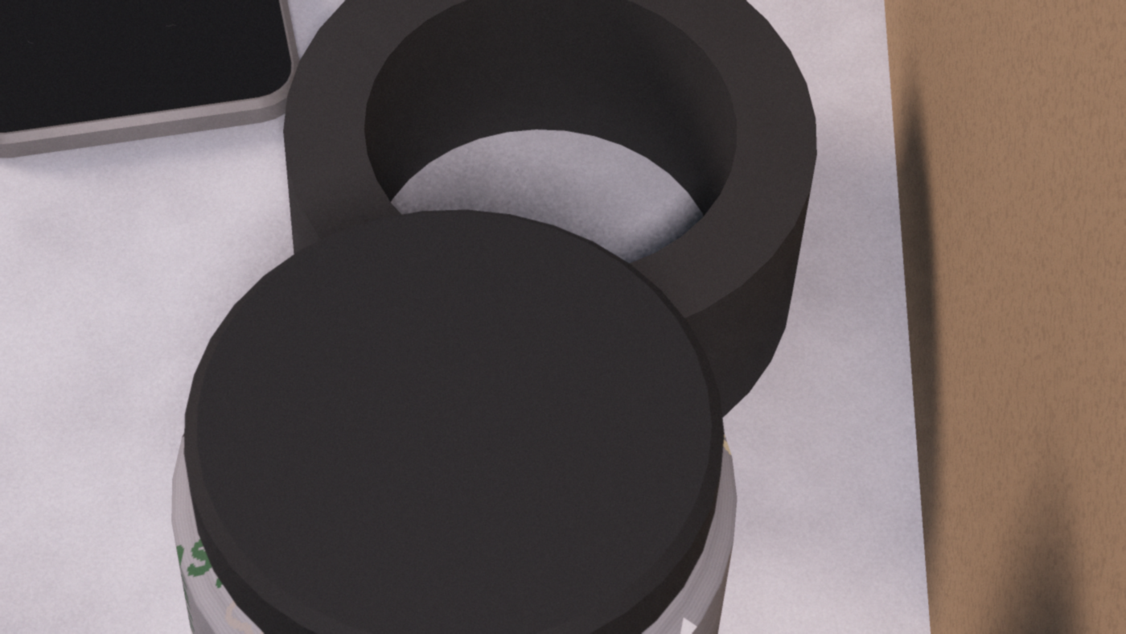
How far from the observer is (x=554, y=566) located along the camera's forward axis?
0.364 m

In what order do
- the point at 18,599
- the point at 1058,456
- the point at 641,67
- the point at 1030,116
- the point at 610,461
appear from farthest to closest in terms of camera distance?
the point at 641,67 → the point at 18,599 → the point at 1030,116 → the point at 1058,456 → the point at 610,461

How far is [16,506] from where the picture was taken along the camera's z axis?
53.3 centimetres

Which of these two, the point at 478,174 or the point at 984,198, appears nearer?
the point at 984,198

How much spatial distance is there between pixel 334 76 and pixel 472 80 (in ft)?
0.147

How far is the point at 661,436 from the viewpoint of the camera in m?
0.377

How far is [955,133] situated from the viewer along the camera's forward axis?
1.680ft

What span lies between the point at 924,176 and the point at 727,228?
54mm

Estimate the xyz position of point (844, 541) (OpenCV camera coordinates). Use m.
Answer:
(0.058, 0.046, 0.534)

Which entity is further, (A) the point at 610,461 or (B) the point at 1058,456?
(B) the point at 1058,456

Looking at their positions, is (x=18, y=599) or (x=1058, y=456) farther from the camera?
(x=18, y=599)

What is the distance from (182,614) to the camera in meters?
0.520

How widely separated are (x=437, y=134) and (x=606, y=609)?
238 mm

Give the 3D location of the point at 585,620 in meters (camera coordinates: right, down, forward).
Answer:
(0.003, 0.042, 0.360)

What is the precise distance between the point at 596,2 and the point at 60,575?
164mm

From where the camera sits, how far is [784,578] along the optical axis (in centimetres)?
52.9

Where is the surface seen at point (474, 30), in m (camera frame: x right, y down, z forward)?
(-0.019, -0.061, 0.561)

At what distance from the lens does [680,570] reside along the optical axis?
37.0cm

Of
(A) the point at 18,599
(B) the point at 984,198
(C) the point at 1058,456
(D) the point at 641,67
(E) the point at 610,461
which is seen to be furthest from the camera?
(D) the point at 641,67

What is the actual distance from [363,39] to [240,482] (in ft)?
0.632

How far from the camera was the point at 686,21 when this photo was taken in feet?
1.806

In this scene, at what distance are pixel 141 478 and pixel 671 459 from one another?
193mm

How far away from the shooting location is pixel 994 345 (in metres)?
0.463
